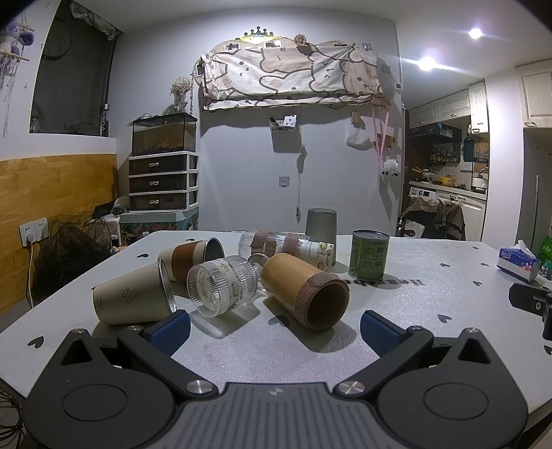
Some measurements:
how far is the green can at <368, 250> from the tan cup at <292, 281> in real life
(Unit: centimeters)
19.7 cm
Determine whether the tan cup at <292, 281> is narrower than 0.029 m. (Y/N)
N
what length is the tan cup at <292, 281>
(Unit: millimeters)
135 mm
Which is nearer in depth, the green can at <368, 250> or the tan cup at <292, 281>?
The tan cup
